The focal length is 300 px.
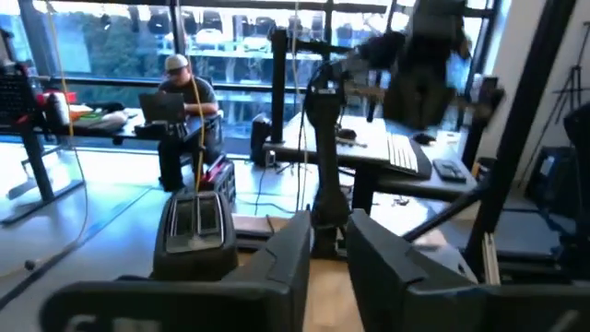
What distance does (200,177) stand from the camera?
2.266m

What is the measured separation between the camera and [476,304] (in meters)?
0.038

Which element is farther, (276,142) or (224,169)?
(224,169)

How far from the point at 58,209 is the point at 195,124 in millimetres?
1419

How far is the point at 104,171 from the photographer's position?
3196mm

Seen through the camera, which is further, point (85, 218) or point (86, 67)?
point (86, 67)

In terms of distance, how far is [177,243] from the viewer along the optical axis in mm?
496

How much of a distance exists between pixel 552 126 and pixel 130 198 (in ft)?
13.922

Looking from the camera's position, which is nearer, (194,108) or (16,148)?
(194,108)

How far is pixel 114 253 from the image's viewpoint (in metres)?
2.024

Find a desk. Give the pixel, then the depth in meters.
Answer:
(367, 140), 1.172 meters

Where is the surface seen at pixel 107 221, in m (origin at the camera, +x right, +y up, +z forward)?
(-1.513, -0.419, 2.353)

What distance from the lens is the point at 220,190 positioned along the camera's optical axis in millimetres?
2340

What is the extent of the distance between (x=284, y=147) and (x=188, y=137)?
121.3cm

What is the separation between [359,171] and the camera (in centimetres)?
103.3

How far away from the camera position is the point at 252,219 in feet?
2.906

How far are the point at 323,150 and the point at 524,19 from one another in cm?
318.8

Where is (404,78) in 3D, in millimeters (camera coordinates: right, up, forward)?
(126, 107, 351)
